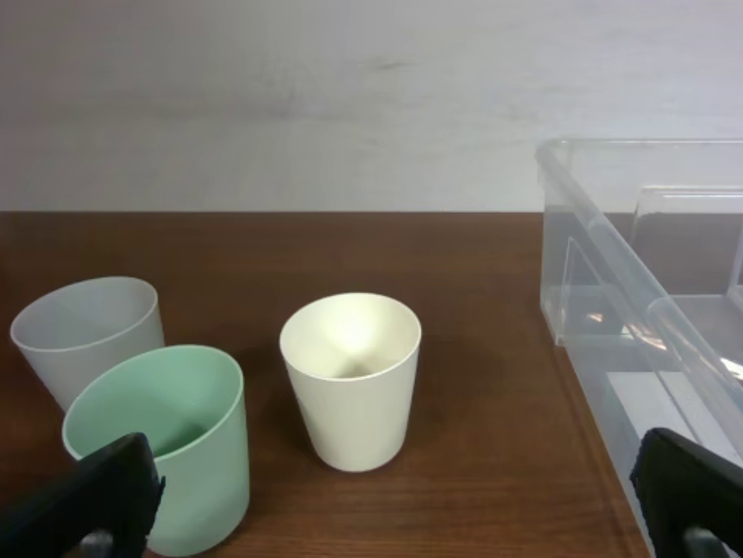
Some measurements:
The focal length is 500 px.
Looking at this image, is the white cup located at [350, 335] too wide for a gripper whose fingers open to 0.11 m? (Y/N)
N
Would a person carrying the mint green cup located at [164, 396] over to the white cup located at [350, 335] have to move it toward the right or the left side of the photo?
right
